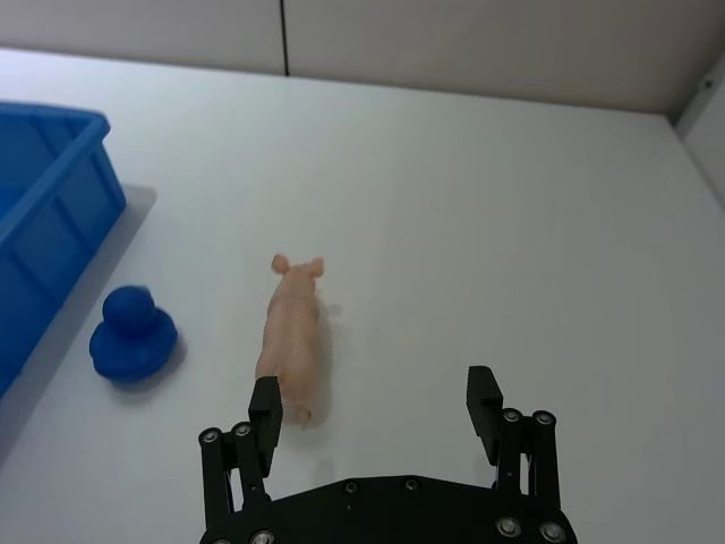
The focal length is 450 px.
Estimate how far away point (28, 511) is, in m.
0.215
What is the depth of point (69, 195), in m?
0.284
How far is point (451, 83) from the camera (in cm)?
50.5
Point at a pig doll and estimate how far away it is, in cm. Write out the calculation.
Pixel: (295, 339)
Endpoints: (263, 336), (317, 340)
Span in the image = √((317 - 263)² + (340 - 336)²) = 54 px
Physical span ≈ 2.9 cm
Depth = focal length · physical span / span in the image = 450 · 2.9 / 54 = 24.2 cm
